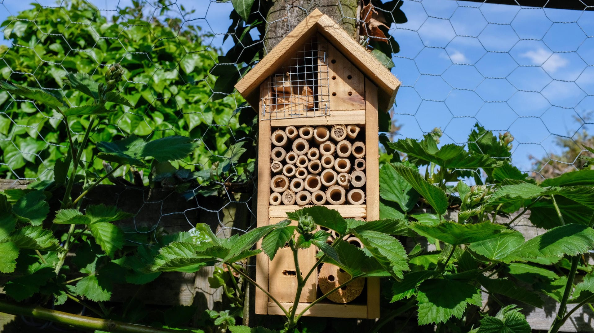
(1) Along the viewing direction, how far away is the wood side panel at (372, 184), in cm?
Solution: 62.9
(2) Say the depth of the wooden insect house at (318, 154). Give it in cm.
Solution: 64.8
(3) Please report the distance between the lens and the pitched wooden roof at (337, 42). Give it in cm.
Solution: 64.4
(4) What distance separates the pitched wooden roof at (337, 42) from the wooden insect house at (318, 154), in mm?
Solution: 106
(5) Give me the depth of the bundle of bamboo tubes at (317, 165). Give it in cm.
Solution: 65.3
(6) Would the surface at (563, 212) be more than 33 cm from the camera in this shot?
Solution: Yes
